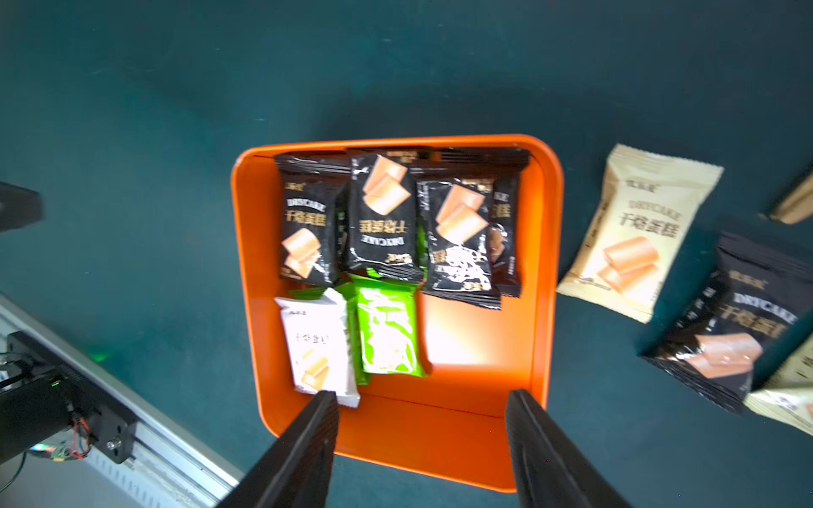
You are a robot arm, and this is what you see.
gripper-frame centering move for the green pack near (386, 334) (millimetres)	23 to the left and 58 down
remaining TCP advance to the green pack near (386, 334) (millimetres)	101
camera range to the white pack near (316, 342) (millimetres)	206
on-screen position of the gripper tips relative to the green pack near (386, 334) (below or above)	below
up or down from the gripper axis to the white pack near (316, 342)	down
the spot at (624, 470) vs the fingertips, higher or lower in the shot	lower
